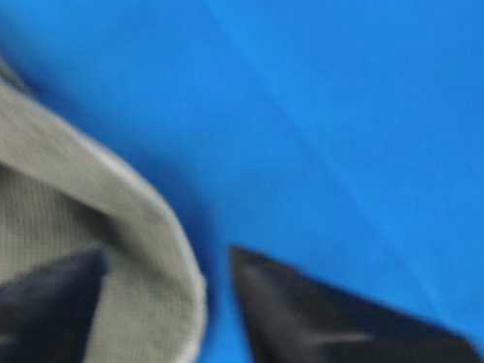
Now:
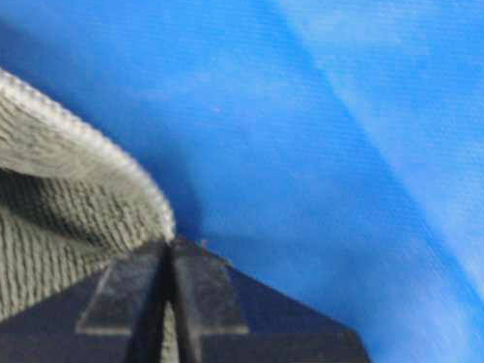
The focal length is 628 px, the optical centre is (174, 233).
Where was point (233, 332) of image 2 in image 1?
on the gripper
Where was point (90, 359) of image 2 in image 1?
on the gripper
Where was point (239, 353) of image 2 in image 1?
on the gripper
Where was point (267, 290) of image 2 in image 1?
on the gripper
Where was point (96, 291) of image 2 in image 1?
on the gripper
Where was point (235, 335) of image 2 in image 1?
on the gripper
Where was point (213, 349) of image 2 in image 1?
on the gripper
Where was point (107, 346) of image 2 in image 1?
on the gripper
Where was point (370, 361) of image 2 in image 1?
on the gripper
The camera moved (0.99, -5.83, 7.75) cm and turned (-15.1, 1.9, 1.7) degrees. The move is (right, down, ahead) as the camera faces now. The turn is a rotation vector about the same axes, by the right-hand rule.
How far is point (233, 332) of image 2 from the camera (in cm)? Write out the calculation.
In image 1: it moves with the camera, so can't triangulate
Estimated depth ≈ 9.2 cm
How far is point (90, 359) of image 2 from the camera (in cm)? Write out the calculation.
In image 1: it moves with the camera, so can't triangulate
Estimated depth ≈ 8.4 cm
